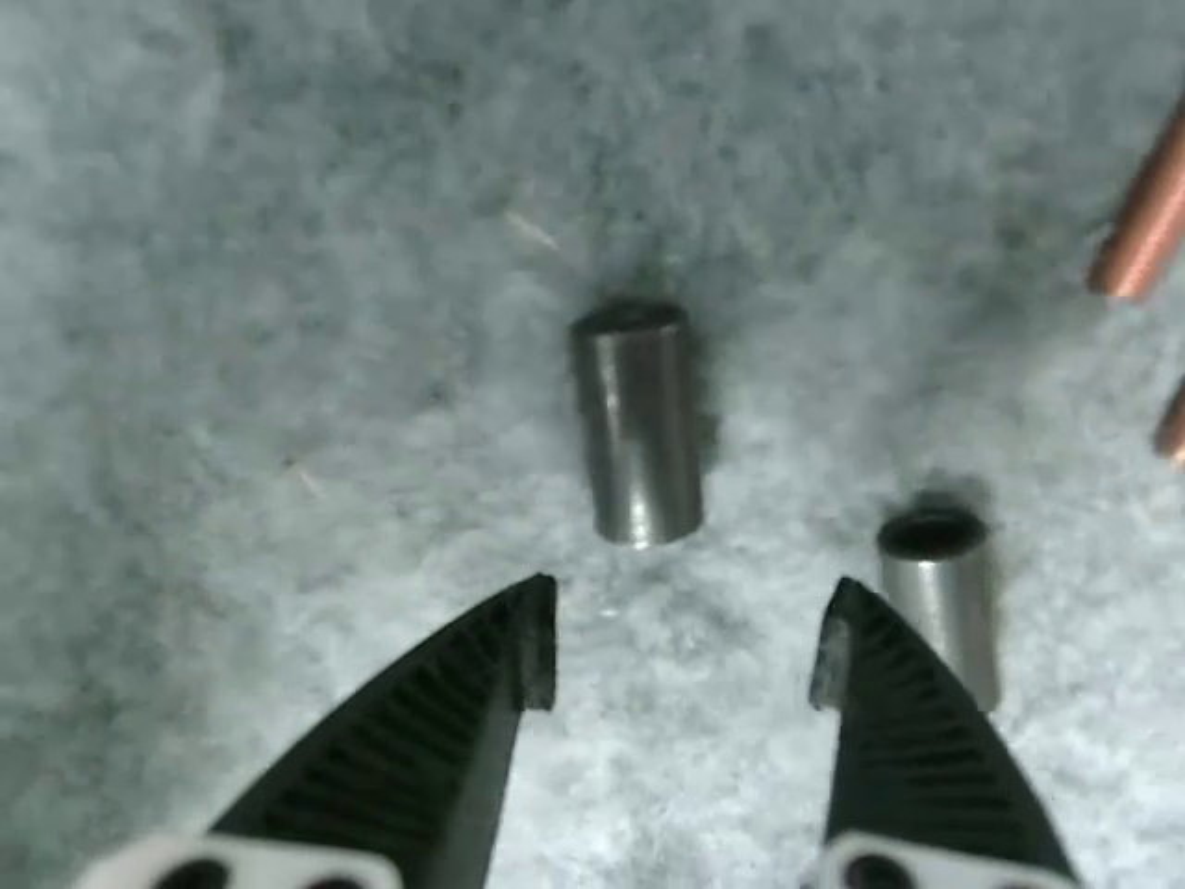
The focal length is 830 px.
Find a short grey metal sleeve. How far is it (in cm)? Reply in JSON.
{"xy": [632, 347], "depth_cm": 11.7}
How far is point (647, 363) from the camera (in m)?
0.12
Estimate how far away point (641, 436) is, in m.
0.12
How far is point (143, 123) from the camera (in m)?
0.11
